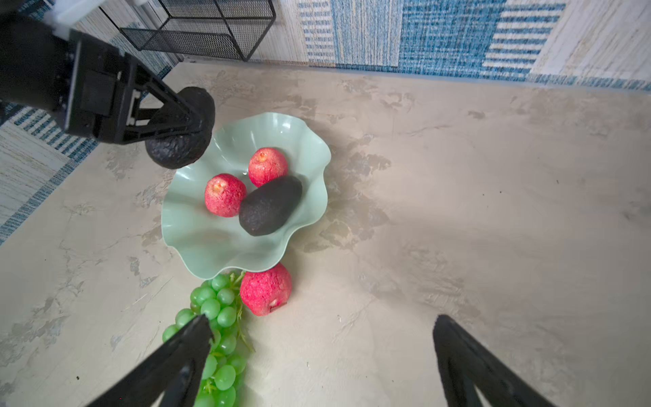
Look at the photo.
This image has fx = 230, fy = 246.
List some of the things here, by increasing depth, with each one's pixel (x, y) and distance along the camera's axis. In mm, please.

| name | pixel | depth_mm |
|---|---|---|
| red apple | [263, 292] | 237 |
| green grape bunch | [218, 298] | 243 |
| light green bowl | [208, 244] | 291 |
| red apple | [224, 193] | 306 |
| red apple | [267, 164] | 313 |

